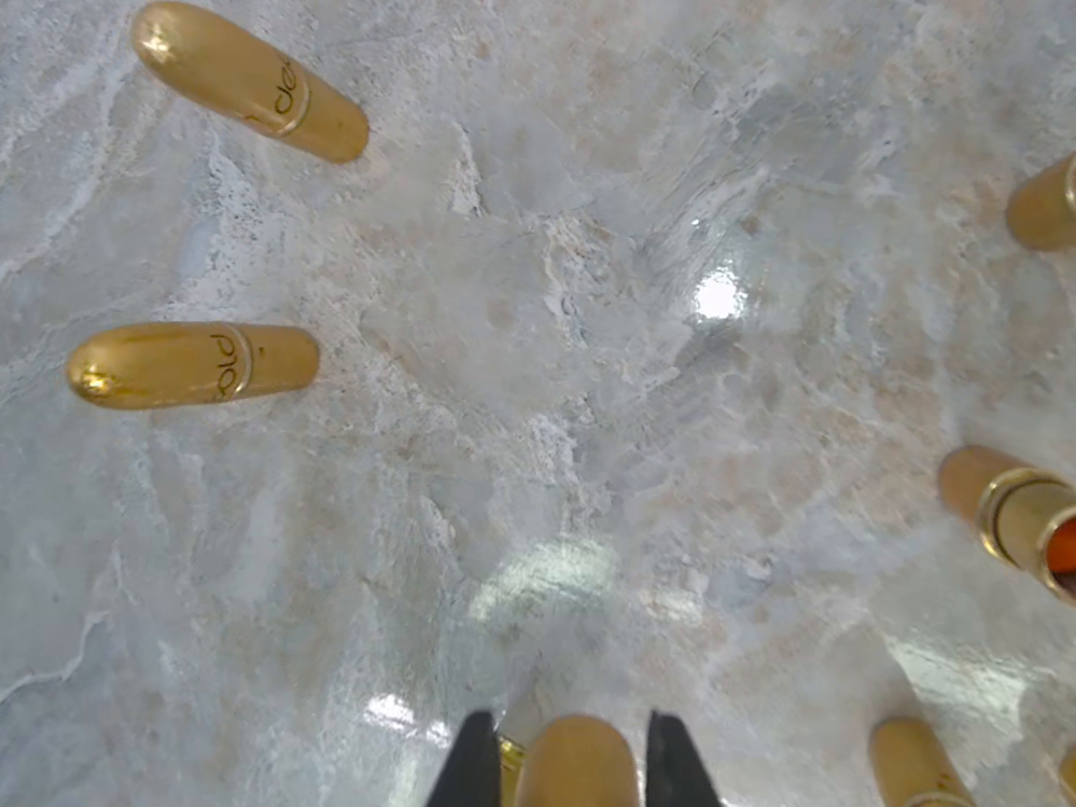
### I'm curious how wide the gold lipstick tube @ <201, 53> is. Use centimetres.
1.8

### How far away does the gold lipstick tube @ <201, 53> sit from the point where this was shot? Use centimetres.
14.9

